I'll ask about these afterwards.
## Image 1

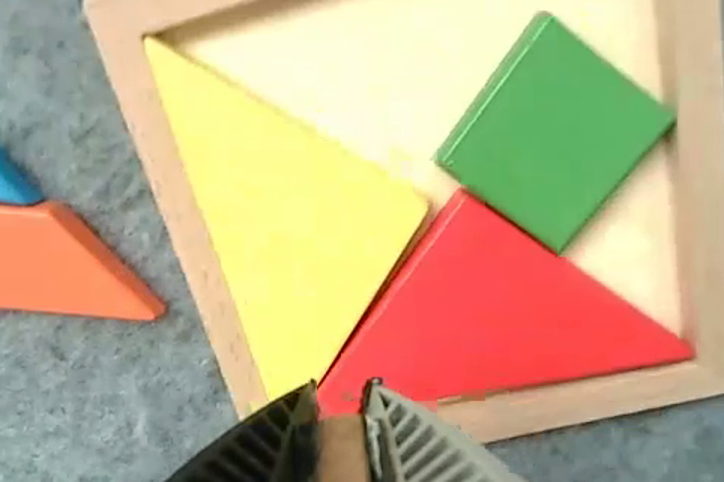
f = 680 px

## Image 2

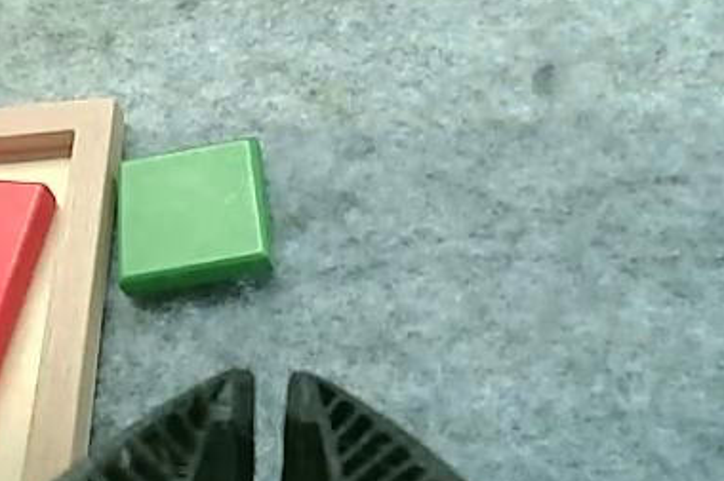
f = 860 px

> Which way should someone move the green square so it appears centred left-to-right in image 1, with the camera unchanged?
Left.
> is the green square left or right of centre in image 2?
Left.
